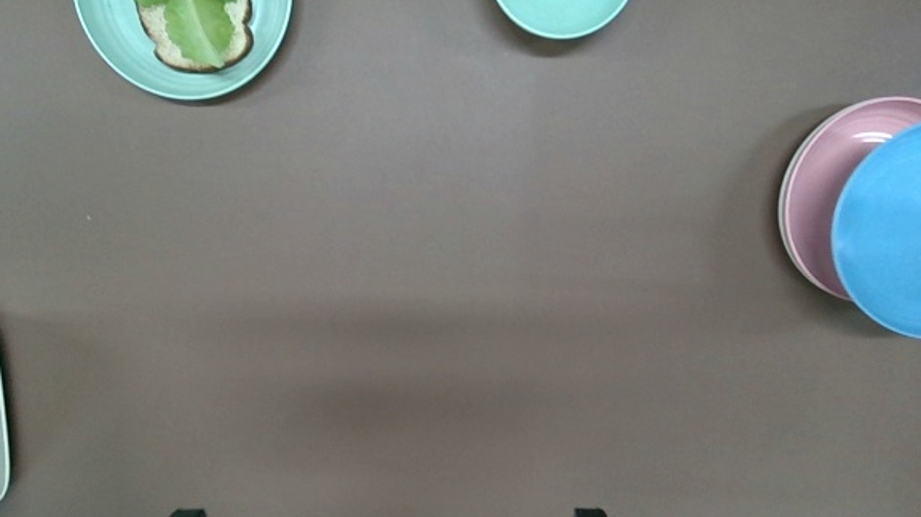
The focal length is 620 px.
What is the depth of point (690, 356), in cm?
64.8
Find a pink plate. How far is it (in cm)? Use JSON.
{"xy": [849, 134], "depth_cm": 59.7}
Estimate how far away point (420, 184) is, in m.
0.613
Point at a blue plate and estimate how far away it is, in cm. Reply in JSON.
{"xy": [885, 214], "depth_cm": 57.4}
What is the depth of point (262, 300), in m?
0.633
